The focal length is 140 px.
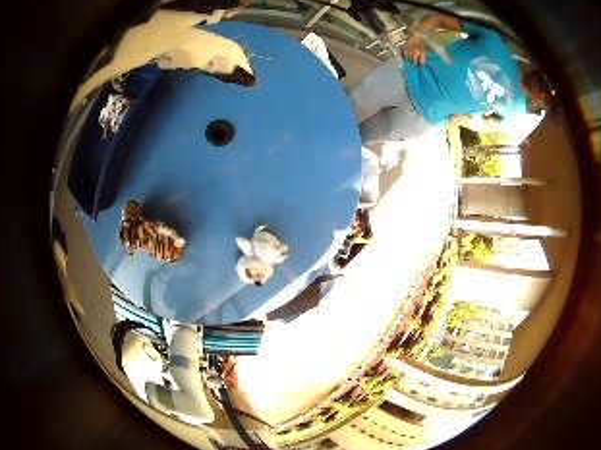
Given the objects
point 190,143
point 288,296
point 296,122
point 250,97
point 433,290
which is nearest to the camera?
point 190,143

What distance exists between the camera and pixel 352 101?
58.0 centimetres

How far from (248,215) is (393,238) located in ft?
10.251

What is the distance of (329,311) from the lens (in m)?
2.050

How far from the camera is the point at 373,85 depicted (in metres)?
0.442

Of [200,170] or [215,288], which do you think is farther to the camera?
[215,288]

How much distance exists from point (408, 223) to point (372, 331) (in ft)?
9.131

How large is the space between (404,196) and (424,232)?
193.1cm

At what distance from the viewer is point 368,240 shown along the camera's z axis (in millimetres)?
1375

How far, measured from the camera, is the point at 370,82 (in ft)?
1.446

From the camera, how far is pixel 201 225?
0.319 m

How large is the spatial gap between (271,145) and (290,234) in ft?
0.860

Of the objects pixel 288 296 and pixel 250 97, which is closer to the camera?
pixel 250 97

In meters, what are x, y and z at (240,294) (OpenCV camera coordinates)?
(-0.174, 0.204, 0.395)

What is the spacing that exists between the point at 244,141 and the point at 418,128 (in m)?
0.803

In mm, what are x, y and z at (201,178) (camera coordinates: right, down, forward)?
(-237, -103, 299)

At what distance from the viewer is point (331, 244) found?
52.8cm

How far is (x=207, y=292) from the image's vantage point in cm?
34.8

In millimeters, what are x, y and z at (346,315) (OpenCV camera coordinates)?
(775, 1614, 2284)

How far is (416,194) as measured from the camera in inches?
120.41

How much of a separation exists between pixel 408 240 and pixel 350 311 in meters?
2.328

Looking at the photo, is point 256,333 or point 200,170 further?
point 256,333

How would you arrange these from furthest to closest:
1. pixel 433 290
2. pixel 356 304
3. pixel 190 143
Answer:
pixel 433 290 → pixel 356 304 → pixel 190 143
